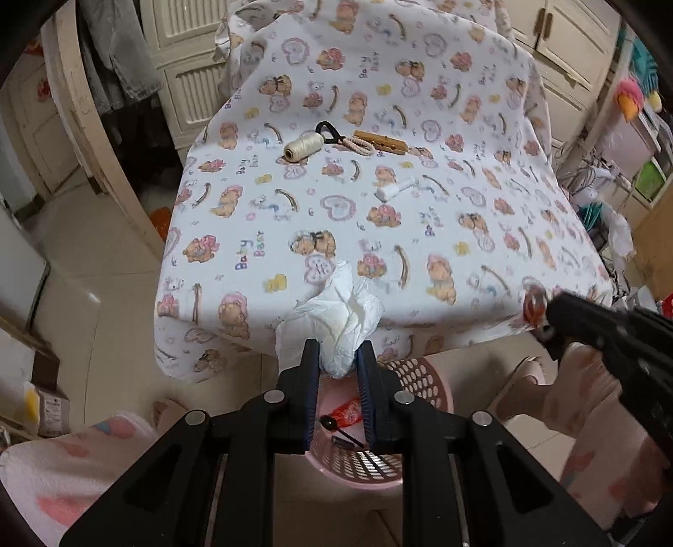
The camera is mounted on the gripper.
point <419, 192> camera distance ... 0.255 m
point <455, 213> depth estimate ... 0.243 m
point <189, 207> z-depth ... 0.224 m
more distant: point <468, 239> or point <298, 360> ... point <468, 239>
